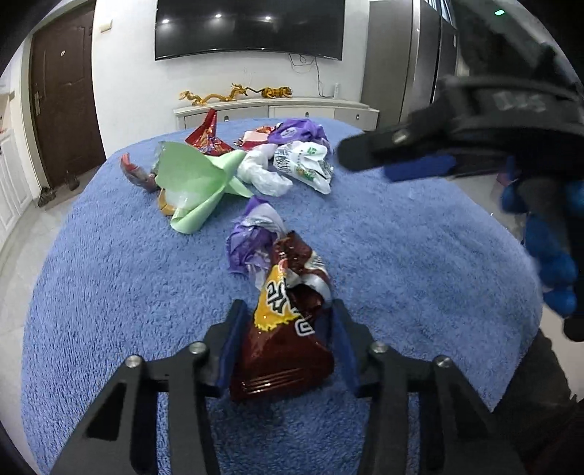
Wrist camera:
The blue rug seen at (x=109, y=292) lies at roughly 13 centimeters from the camera.
From the camera's viewpoint, the farther of the spot at pixel (x=238, y=215) and the spot at pixel (x=214, y=405) is the spot at pixel (x=238, y=215).
The spot at pixel (x=186, y=260) is at a depth of 15 centimeters.
A string stretched from the brown snack bag seen at (x=284, y=329) to the blue rug seen at (x=109, y=292) would measure 14 centimeters.
The range from the camera to the spot at pixel (x=400, y=259) is 16 centimeters.
Relative to the camera, the brown snack bag seen at (x=284, y=329) sits at a depth of 9 centimeters.
The distance between the camera and the spot at pixel (x=312, y=341) comes out to 9 centimeters.
From the lens, the spot at pixel (x=305, y=298) is about 11 centimeters away.
